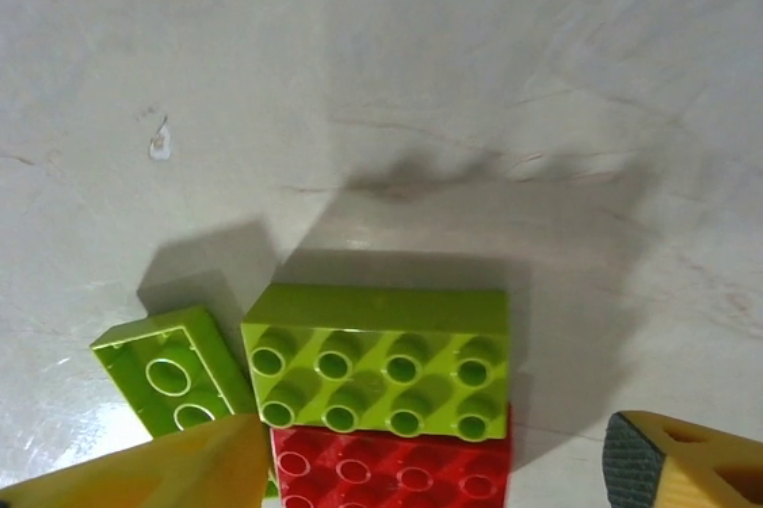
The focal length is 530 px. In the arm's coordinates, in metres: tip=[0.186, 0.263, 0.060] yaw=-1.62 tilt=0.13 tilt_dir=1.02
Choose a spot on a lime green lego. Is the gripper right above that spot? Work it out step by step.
Lime green lego: at (408, 362)
Spot straight below the gripper: (450, 343)
Error right in the image ≈ -0.010 m
Error up in the image ≈ -0.006 m
Image right, in the arm's axes = (cos(yaw), sin(yaw)) = (cos(-1.62), sin(-1.62)) = (-0.049, -0.999)
Image up, in the arm's axes = (-sin(yaw), cos(yaw)) = (0.999, -0.049)
Move = error right × image right + error up × image up = -0.010 × (-0.049, -0.999) + (-0.006) × (0.999, -0.049) = (-0.006, 0.010) m
Target = tip + move = (0.186, 0.263) + (-0.006, 0.010) = (0.180, 0.273) m
Distance to move = √((-0.006)² + 0.010²) = 0.012 m
Lined up (within 0.02 m)? 0.012 < 0.02, so yes
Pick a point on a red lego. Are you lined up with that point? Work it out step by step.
Red lego: at (420, 482)
Spot straight below the gripper: (450, 343)
Error right in the image ≈ -0.008 m
Error up in the image ≈ -0.042 m
Image right, in the arm's axes = (cos(yaw), sin(yaw)) = (cos(-1.62), sin(-1.62)) = (-0.049, -0.999)
Image up, in the arm's axes = (-sin(yaw), cos(yaw)) = (0.999, -0.049)
Move = error right × image right + error up × image up = -0.008 × (-0.049, -0.999) + (-0.042) × (0.999, -0.049) = (-0.042, 0.010) m
Target = tip + move = (0.186, 0.263) + (-0.042, 0.010) = (0.144, 0.273) m
Distance to move = √((-0.042)² + 0.010²) = 0.043 m
Lined up (within 0.02 m)? 0.043 ≥ 0.02, so no
